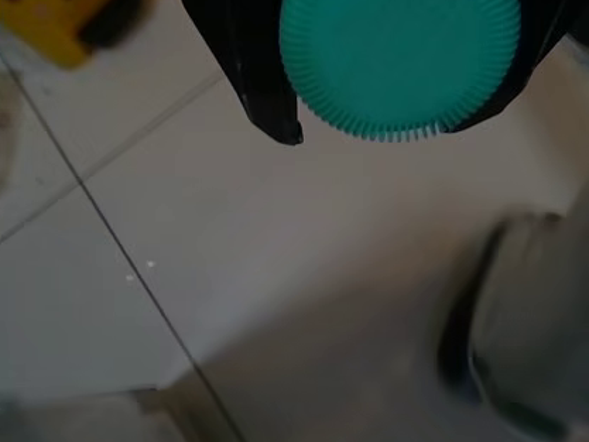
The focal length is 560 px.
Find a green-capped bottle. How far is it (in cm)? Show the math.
Position in the image: (401, 9)
Edge pixels: (281, 12), (520, 12)
Apparent size = 520 - 281 = 239 px
Real size ~ 2.8 cm
Distance from the camera = focal length * real size / apparent size = 560 * 2.8 / 239 = 6.6 cm
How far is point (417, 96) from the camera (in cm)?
7.3
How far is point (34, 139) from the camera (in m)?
0.653
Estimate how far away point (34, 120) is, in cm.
65.8
